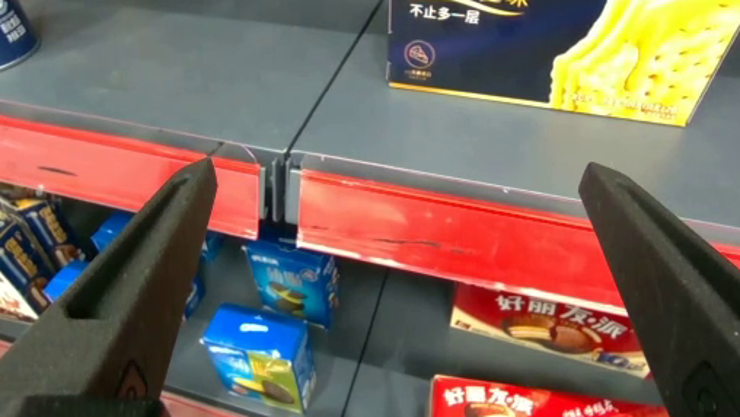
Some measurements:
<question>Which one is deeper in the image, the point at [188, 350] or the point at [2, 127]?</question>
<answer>The point at [188, 350]</answer>
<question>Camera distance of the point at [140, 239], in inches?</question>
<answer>Around 3.6 inches</answer>
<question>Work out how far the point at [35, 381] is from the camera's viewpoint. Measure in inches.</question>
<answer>Around 2.6 inches</answer>
